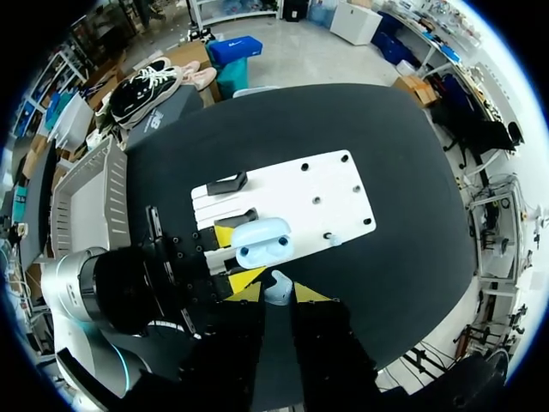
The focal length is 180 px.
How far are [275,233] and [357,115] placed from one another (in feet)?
1.195

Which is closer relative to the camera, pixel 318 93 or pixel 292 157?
pixel 292 157

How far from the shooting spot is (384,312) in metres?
0.286

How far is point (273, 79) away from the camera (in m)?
1.219

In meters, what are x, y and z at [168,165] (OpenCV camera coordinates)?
(-0.218, -0.100, 0.302)

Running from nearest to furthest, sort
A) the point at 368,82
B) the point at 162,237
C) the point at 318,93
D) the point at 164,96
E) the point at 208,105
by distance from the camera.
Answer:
the point at 162,237 < the point at 318,93 < the point at 164,96 < the point at 208,105 < the point at 368,82

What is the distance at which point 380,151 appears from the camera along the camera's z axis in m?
0.328

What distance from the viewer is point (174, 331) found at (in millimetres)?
257

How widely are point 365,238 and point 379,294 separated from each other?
121 mm

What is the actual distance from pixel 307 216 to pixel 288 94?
0.274 meters

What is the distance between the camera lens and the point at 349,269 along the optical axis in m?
0.291

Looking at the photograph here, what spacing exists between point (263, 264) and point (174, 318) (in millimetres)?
108

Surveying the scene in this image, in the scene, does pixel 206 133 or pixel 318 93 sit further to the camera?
pixel 318 93

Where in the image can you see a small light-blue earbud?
[279,289]

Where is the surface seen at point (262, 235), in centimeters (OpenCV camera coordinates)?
(-1.2, 1.5, 13.5)

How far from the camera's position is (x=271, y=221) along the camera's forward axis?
0.449ft

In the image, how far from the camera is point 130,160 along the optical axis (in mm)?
301

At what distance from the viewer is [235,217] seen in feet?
0.862
